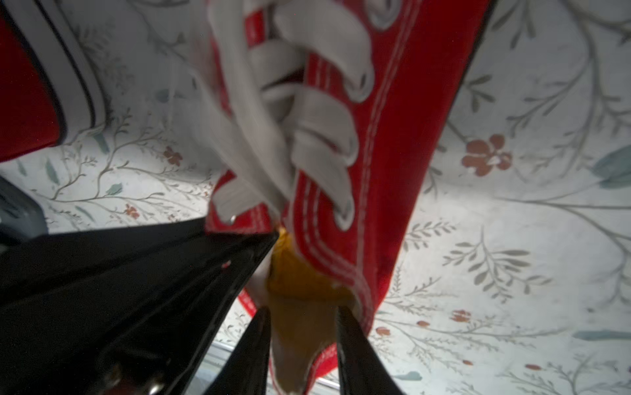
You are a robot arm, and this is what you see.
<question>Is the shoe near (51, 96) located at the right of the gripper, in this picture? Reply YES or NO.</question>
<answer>NO.</answer>
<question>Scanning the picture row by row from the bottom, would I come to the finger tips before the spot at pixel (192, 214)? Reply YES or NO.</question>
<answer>YES.</answer>
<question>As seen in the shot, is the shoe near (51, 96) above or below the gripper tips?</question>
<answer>Above.</answer>
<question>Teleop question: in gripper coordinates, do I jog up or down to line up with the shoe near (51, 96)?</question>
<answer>Up.</answer>
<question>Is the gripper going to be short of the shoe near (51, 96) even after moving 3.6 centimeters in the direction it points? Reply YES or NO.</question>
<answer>YES.</answer>
